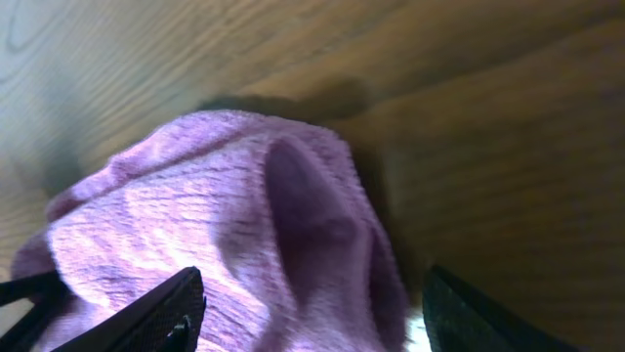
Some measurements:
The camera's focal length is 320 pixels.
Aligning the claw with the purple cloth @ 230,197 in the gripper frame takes 2.5 cm to the left and 2.3 cm up.
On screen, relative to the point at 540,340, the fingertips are higher.
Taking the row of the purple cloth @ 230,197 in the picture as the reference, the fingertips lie below it.
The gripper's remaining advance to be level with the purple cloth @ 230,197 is 1.6 cm.
